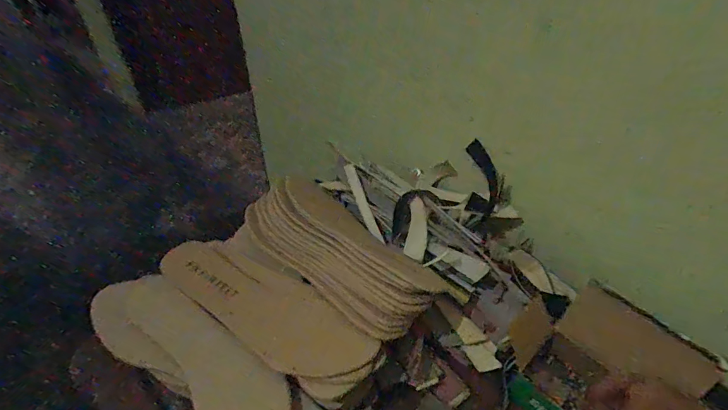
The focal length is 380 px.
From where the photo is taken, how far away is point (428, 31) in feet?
1.644

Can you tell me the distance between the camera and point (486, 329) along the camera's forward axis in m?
0.408

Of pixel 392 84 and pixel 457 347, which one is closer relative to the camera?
pixel 457 347

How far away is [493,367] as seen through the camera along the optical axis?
38.9cm

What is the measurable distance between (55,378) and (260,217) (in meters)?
0.168

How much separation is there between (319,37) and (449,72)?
0.633 feet

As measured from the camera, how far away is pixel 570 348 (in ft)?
1.267

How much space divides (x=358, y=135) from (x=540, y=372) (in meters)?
0.339

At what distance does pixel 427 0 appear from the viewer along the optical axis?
483 mm

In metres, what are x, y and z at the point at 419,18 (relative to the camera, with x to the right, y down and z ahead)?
(0.071, -0.239, 0.490)

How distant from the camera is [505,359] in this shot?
390mm

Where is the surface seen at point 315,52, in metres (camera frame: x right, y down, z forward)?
(-0.055, -0.174, 0.436)

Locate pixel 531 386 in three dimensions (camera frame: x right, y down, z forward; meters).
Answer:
(0.163, 0.177, 0.372)

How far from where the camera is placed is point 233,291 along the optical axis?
0.299m

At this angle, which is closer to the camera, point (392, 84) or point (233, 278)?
point (233, 278)

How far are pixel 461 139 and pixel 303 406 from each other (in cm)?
39.8

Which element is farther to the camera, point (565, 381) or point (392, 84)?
point (392, 84)

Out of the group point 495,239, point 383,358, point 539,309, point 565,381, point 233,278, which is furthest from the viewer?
point 495,239

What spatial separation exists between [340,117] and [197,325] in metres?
0.300

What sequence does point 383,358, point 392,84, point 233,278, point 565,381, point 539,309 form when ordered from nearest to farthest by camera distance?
point 233,278 < point 383,358 < point 565,381 < point 539,309 < point 392,84

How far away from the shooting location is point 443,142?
1.789 ft

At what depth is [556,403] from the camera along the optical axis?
359 millimetres

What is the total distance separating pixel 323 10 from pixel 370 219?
24.6 cm
